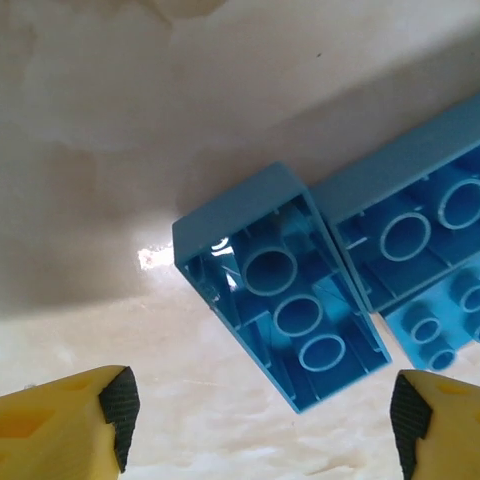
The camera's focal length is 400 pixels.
**Question:** Current distance from fingertips to the blue brick near column 254, row 250 in centimetres?
**Answer:** 3 cm

